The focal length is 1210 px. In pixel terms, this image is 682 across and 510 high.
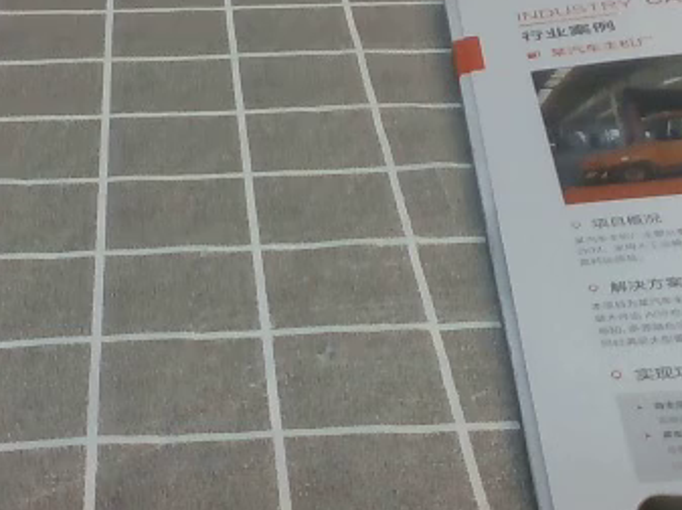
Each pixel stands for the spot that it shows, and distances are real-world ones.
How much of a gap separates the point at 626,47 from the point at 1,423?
0.280 meters

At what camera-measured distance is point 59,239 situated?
39.0cm

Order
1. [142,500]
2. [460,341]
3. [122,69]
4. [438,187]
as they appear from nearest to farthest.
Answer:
[142,500], [460,341], [438,187], [122,69]

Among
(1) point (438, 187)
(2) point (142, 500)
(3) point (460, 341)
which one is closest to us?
(2) point (142, 500)

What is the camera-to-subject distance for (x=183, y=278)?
37.6 centimetres

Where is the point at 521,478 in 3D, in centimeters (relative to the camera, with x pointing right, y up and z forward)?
(4.6, -5.8, 31.8)

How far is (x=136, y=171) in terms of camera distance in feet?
1.378

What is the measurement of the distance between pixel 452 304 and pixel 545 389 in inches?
1.68

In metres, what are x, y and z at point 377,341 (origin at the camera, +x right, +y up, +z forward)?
(0.011, -0.025, 0.357)

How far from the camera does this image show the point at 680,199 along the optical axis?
0.402 meters

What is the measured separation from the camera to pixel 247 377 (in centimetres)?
34.4

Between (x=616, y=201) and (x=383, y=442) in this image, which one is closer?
(x=383, y=442)

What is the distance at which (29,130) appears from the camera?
1.435ft

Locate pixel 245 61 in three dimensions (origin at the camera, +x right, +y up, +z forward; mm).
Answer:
(-38, 77, 479)

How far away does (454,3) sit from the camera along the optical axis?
517 millimetres

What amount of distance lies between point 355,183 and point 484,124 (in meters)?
0.057

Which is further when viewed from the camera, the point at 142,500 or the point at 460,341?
the point at 460,341

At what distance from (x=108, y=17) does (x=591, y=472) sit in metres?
0.292

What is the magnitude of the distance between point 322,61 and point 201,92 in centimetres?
5.2

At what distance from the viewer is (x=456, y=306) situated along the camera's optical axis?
1.213ft

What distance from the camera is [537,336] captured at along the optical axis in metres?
0.359

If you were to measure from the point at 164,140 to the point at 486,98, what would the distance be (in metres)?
0.121

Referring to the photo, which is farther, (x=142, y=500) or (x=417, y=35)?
(x=417, y=35)
